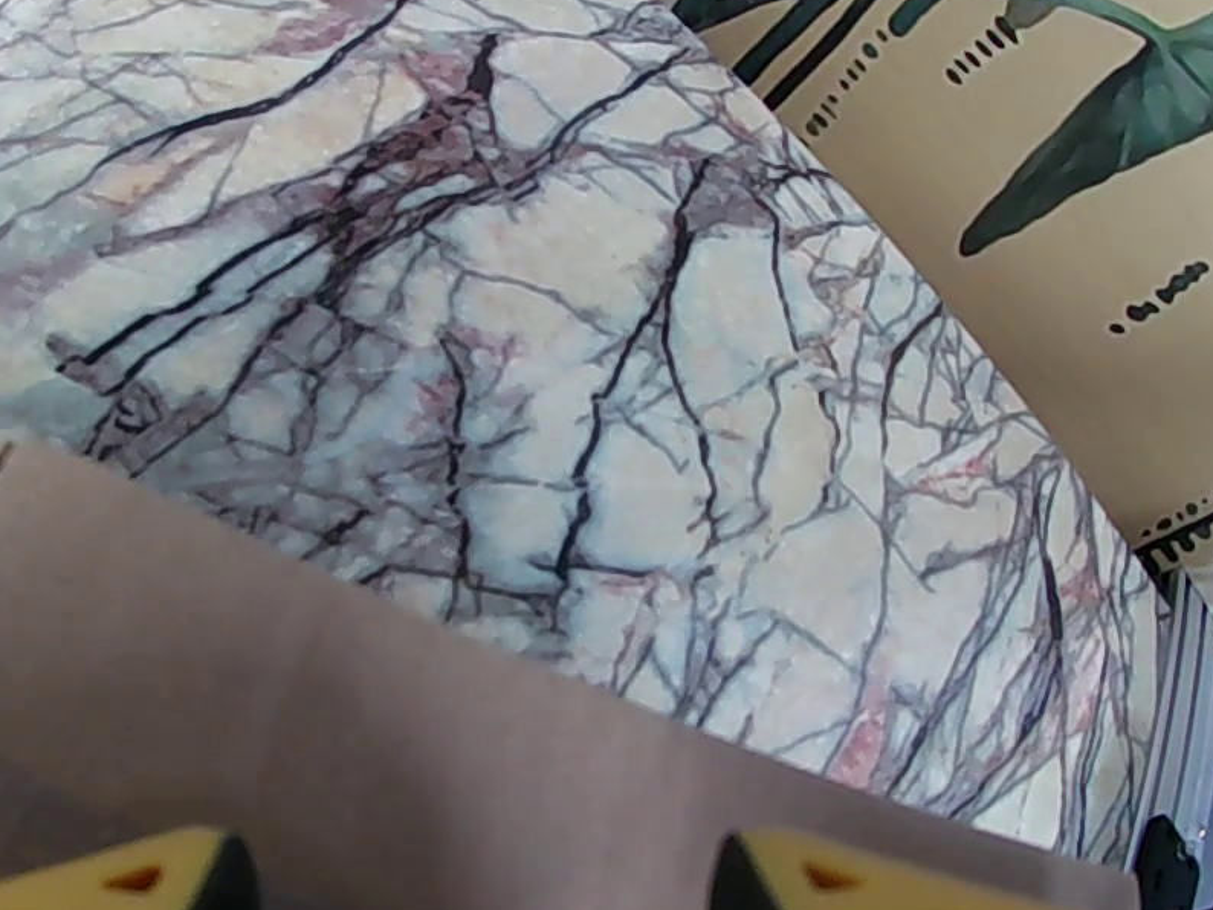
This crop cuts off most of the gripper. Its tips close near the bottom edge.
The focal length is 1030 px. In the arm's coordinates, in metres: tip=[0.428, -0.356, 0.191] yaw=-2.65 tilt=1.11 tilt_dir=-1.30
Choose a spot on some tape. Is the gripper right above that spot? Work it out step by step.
Tape: pixel (101, 785)
Where the gripper would land: (365, 861)
Error right in the image ≈ -0.031 m
Error up in the image ≈ 0.006 m
Image right, in the arm's axes = (cos(yaw), sin(yaw)) = (cos(-2.65), sin(-2.65)) = (-0.882, -0.472)
Image up, in the arm's axes = (-sin(yaw), cos(yaw)) = (0.472, -0.882)
Move = error right * image right + error up * image up = -0.031 * (-0.882, -0.472) + 0.006 * (0.472, -0.882) = (0.030, 0.009) m
New position = tip + move = (0.428, -0.356) + (0.030, 0.009) = (0.458, -0.347) m
Length of the move = sqrt(0.030^2 + 0.009^2) = 0.031 m
Lined up (within 0.02 m)? 0.031 >= 0.02, so no
